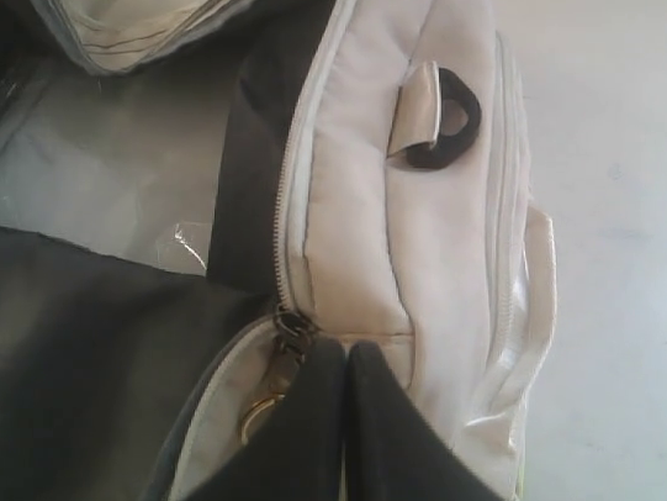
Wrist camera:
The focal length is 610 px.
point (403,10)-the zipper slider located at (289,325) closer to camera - the zipper slider located at (289,325)
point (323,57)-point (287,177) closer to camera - point (287,177)
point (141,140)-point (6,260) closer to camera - point (6,260)
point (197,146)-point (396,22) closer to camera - point (396,22)
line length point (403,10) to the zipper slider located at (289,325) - 0.15m
